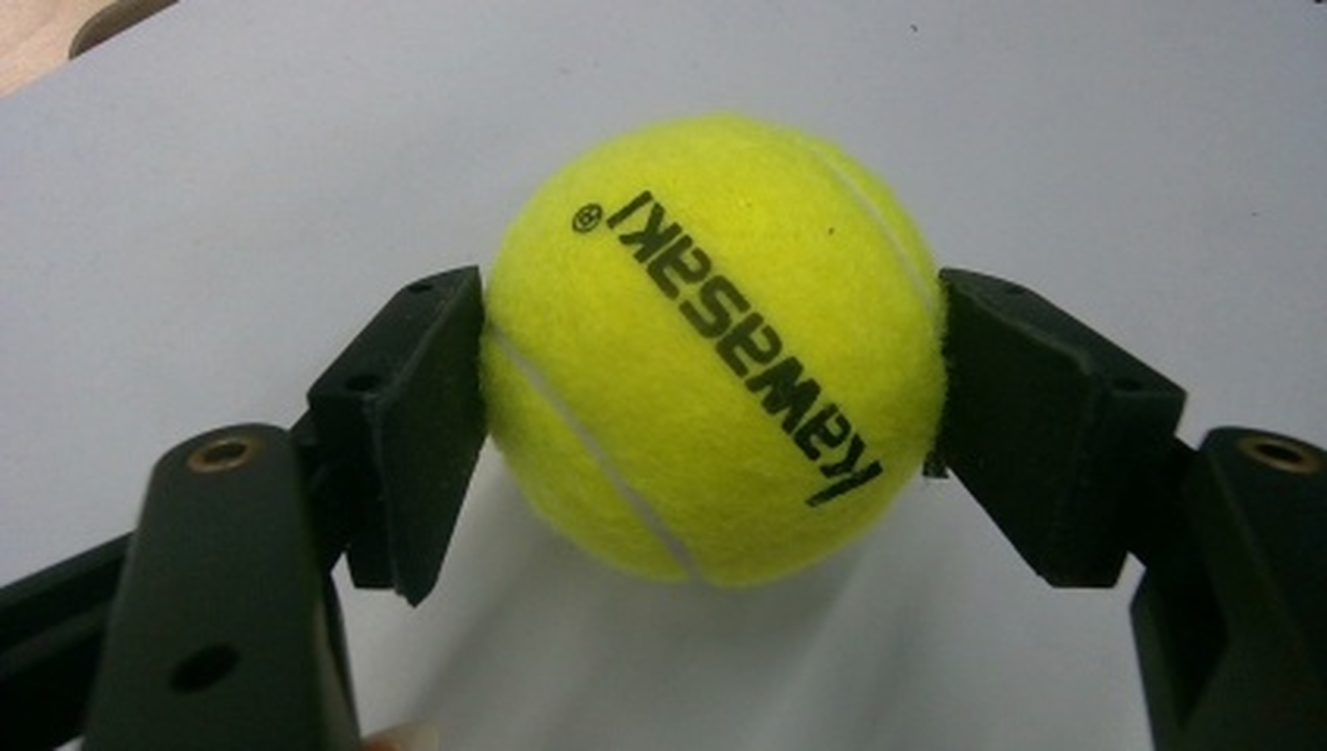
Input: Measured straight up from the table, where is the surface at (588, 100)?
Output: about 0.0cm
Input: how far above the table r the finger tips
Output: about 3.0cm
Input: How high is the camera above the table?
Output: about 12.4cm
